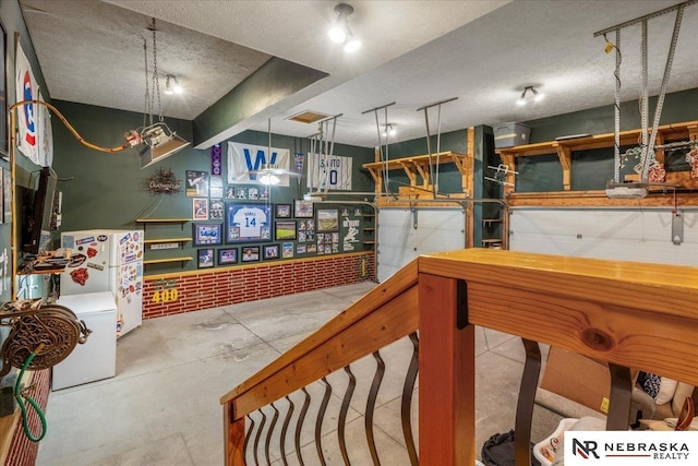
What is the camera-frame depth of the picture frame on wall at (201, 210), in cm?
579.9
